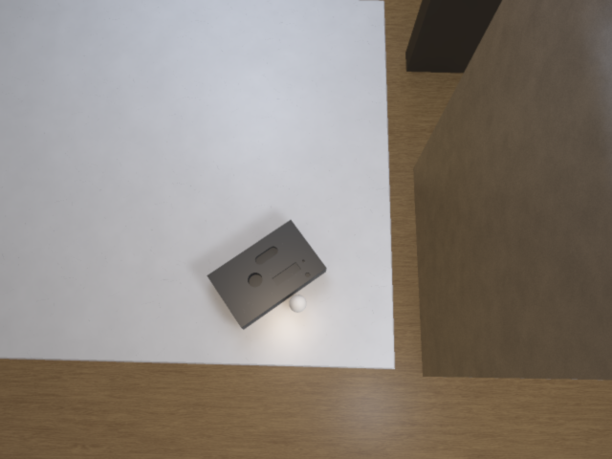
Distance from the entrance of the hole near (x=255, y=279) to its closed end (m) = 0.021
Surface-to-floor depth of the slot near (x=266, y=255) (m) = 0.010
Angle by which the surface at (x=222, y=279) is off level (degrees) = 0
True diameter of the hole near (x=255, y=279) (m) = 0.027
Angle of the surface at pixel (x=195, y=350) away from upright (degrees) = 90
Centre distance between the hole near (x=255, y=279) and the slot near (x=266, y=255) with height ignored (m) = 0.050
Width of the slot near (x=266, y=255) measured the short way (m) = 0.018
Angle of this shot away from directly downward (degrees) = 17
